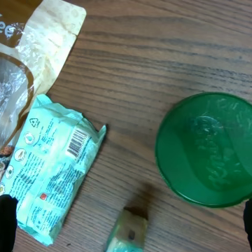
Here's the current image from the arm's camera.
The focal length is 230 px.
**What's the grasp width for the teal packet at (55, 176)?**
7.3 centimeters.

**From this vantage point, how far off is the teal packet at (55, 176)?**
21.4 centimeters.

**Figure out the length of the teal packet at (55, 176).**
12.4 centimeters.

